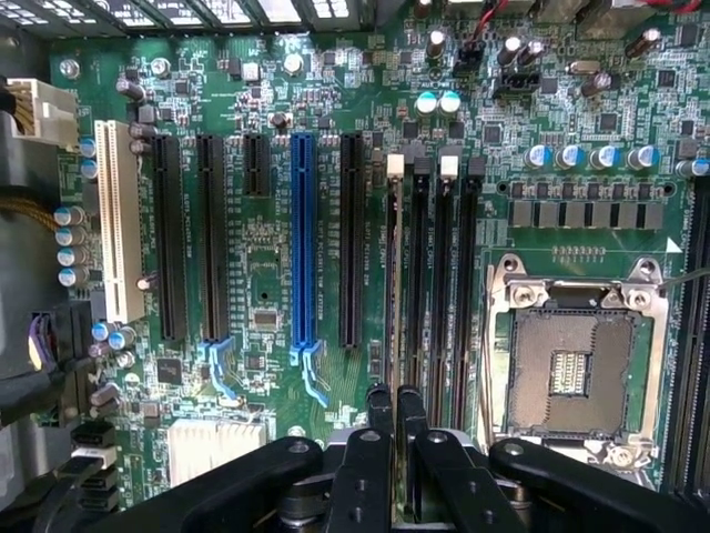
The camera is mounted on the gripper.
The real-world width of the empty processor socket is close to 4.8 cm.
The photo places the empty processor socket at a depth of 18.8 cm.
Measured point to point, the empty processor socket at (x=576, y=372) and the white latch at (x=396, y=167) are 11.8 cm apart.
